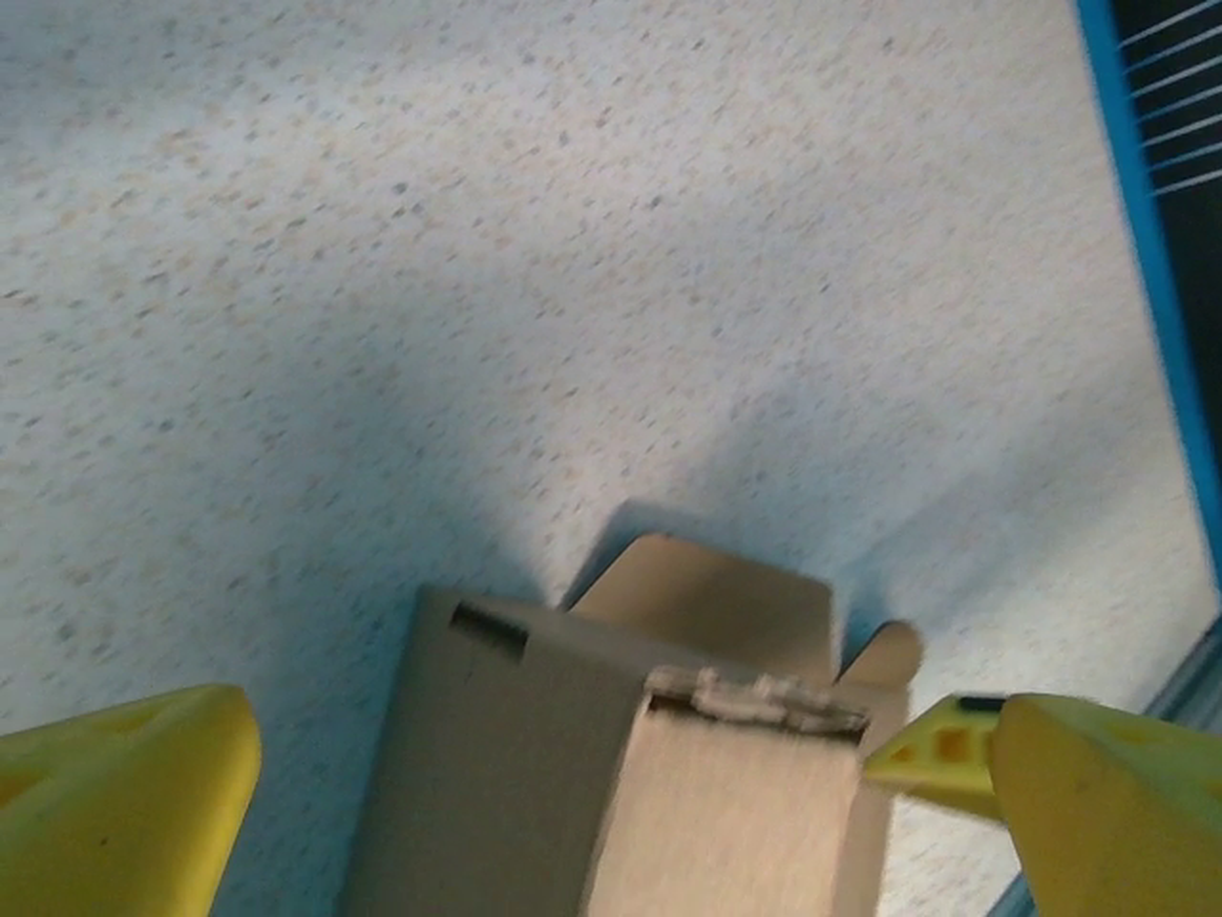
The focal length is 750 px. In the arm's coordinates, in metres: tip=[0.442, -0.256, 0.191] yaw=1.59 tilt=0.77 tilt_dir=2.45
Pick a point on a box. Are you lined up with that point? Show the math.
Box: at (621, 755)
Where the gripper would land if lowered vertically: (336, 600)
Offset right in the image: about 0.013 m
Offset up in the image: about -0.010 m
Image right, in the arm's axes = (cos(yaw), sin(yaw)) = (cos(1.59), sin(1.59)) = (-0.019, 1.000)
Image up, in the arm's axes = (-sin(yaw), cos(yaw)) = (-1.000, -0.019)
Move = offset right * image right + offset up * image up = 0.013 * (-0.019, 1.000) + (-0.010) * (-1.000, -0.019) = (0.010, 0.013) m
Goal = tip + move = (0.442, -0.256) + (0.010, 0.013) = (0.452, -0.243) m
Distance to move = sqrt(0.010^2 + 0.013^2) = 0.016 m
Lined up (within 0.02 m)? 0.016 < 0.02, so yes
